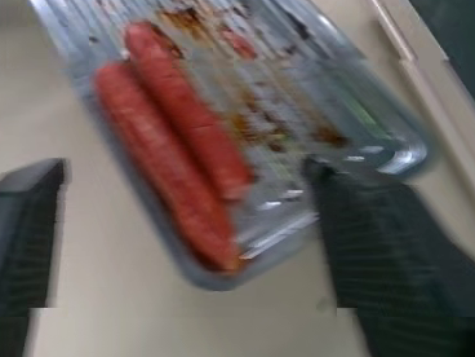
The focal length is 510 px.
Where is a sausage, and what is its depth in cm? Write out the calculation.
Pixel: (141, 127)
Opposite edges: (150, 182), (189, 155)
Span in the image = √((189 − 150)² + (182 − 155)²) = 47 px
True span ≈ 1.9 cm
Depth = focal length × true span / span in the image = 510 × 1.9 / 47 = 20.6 cm
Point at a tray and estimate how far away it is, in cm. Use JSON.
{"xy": [307, 97], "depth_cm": 24.9}
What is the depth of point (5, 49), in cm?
29.7
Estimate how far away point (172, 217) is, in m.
0.198
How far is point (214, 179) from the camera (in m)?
0.203
